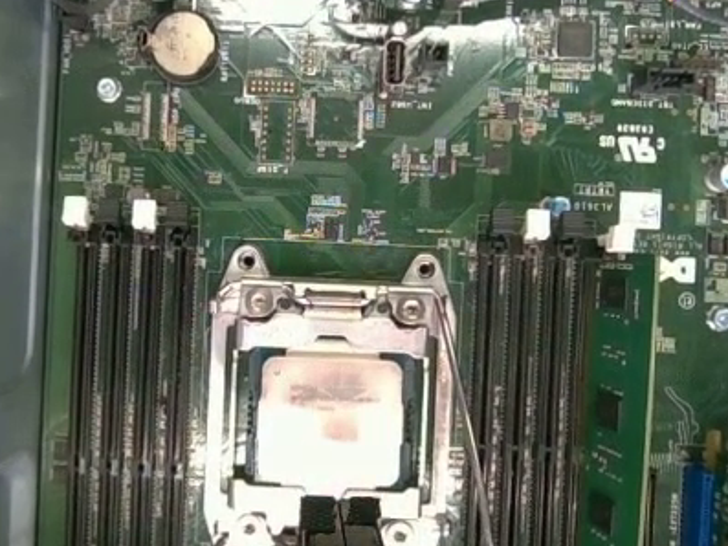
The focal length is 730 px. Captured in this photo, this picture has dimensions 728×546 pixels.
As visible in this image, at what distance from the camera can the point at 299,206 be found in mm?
227

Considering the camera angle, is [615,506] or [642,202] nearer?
[615,506]

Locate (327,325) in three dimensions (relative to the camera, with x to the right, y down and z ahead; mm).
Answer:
(-11, 16, 221)

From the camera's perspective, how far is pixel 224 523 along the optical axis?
0.23m

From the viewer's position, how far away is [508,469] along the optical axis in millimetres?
231

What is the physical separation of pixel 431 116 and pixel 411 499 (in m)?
0.12

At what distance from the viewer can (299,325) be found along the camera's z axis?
221mm

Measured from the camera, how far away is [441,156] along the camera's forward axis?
0.23 meters

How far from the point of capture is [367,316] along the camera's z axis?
0.732 feet

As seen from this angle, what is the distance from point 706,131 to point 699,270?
0.04 metres

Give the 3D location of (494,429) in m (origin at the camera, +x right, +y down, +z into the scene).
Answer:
(0.040, 0.048, 0.230)

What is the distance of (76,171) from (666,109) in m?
0.19

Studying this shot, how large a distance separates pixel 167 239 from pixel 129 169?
0.03 metres

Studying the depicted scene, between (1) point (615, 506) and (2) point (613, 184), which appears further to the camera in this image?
(2) point (613, 184)

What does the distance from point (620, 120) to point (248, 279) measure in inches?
4.97

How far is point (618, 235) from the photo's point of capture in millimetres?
212

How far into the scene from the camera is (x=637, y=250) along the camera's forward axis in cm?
23.5

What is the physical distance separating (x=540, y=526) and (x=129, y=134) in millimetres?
177

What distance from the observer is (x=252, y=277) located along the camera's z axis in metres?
0.22

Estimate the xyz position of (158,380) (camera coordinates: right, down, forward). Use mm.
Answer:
(-64, 33, 223)
